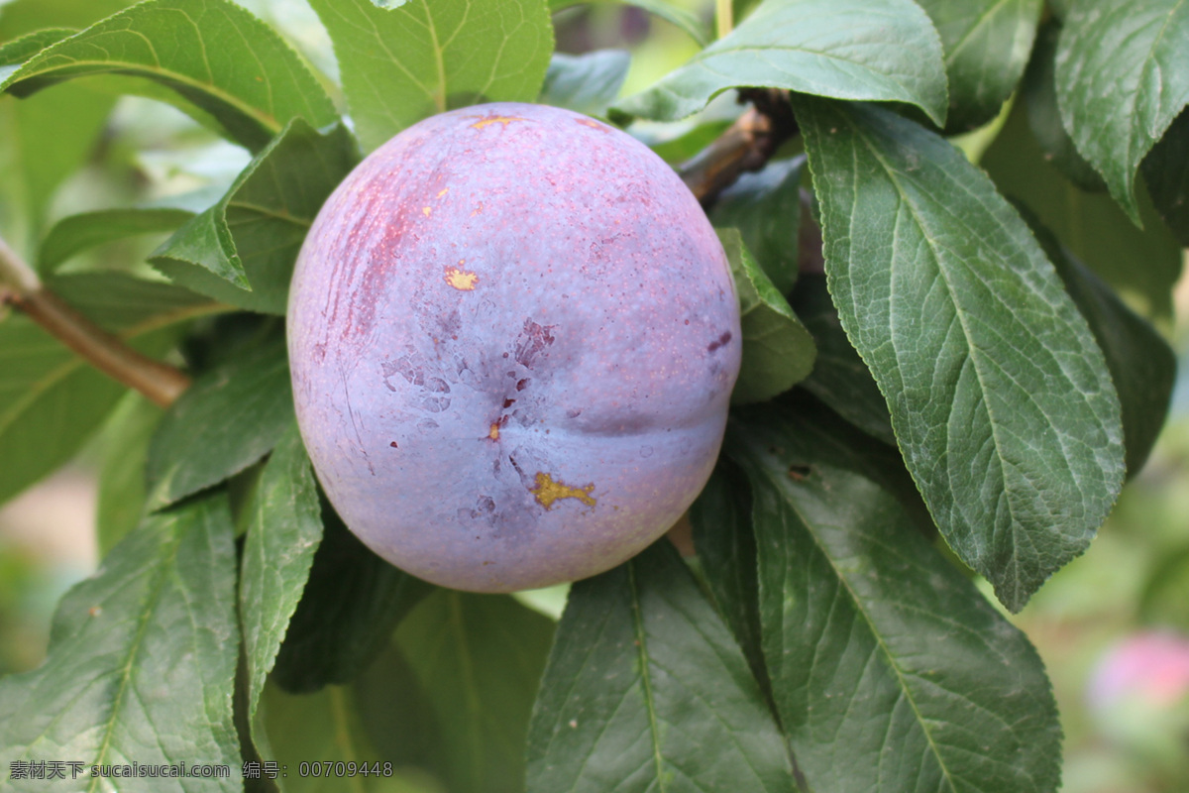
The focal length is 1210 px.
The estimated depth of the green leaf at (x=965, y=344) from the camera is 15.3 centimetres.
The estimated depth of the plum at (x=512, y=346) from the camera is 13.9 centimetres.
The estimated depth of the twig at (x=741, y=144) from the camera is 19.0 centimetres.
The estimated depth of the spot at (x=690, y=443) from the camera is 14.9 centimetres.
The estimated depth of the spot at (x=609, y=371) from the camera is 14.1 centimetres.
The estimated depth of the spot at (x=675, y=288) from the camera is 14.4 centimetres.
